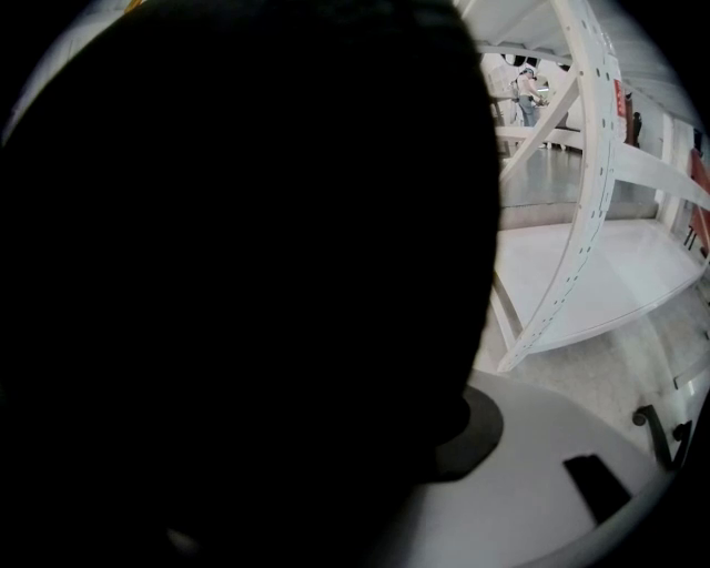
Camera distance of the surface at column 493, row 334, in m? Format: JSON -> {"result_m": 0.508}
